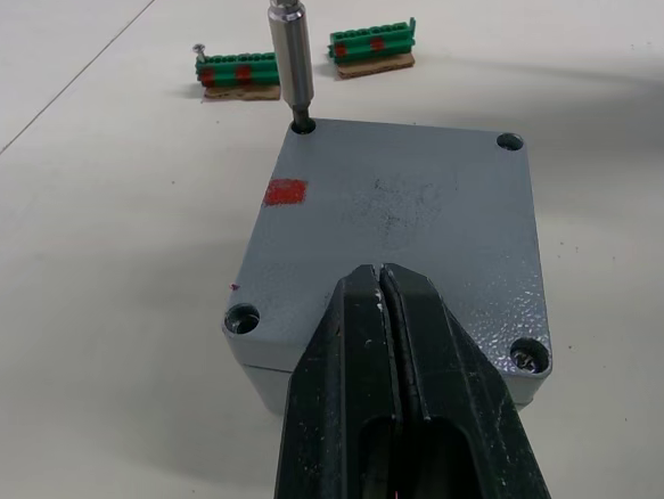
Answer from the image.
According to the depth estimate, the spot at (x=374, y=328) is 2.8 inches from the camera.
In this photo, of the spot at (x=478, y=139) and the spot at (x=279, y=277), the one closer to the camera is the spot at (x=279, y=277).
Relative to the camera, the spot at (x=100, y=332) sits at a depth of 6.0 inches.
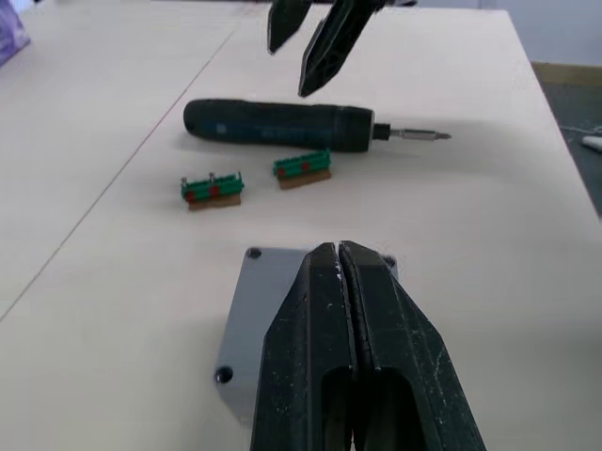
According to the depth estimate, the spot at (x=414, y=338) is 2.4 inches from the camera.
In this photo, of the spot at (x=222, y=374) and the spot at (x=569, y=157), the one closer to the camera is the spot at (x=222, y=374).
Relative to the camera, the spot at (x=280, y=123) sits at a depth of 12.5 inches.
